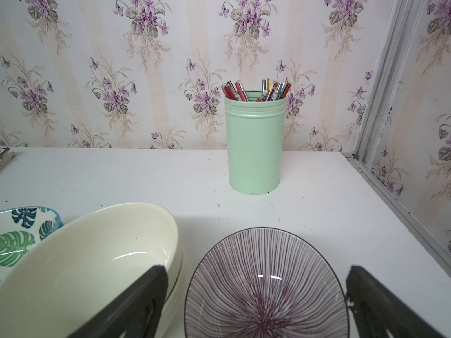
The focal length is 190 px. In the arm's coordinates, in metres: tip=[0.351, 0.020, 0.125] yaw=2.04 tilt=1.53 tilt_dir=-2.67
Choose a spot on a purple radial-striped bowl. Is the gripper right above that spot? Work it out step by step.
Purple radial-striped bowl: at (265, 288)
Going straight down, the gripper lands: below the image
Error right in the image: about 0.012 m
Error up in the image: about 0.048 m
Image right, in the arm's axes = (cos(yaw), sin(yaw)) = (cos(2.04), sin(2.04)) = (-0.452, 0.892)
Image up, in the arm's axes = (-sin(yaw), cos(yaw)) = (-0.892, -0.452)
Move = error right * image right + error up * image up = 0.012 * (-0.452, 0.892) + 0.048 * (-0.892, -0.452) = (-0.048, -0.011) m
New position = tip + move = (0.351, 0.020) + (-0.048, -0.011) = (0.303, 0.009) m
Distance to move = sqrt((-0.048)^2 + (-0.011)^2) = 0.049 m
Lined up (within 0.02 m)? 0.049 >= 0.02, so no
